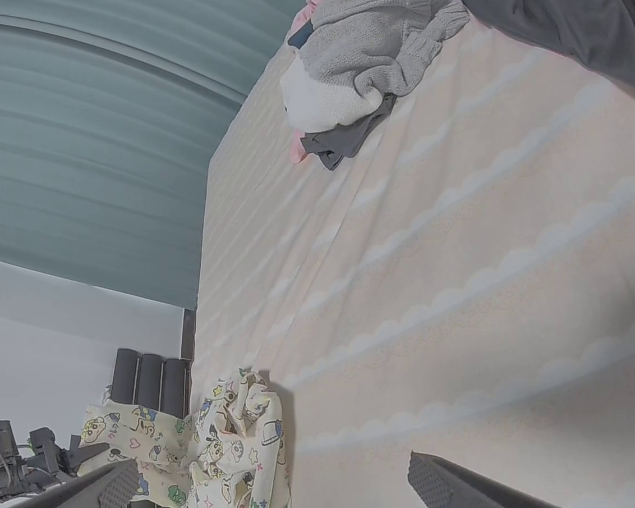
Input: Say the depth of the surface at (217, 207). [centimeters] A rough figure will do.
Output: 89cm
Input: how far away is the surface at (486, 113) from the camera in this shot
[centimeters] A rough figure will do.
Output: 24cm
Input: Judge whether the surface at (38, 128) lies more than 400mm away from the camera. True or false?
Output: True
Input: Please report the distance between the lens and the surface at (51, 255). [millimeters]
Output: 1496mm
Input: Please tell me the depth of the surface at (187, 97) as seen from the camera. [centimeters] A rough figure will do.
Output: 124cm
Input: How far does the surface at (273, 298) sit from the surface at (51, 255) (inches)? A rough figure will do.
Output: 80in
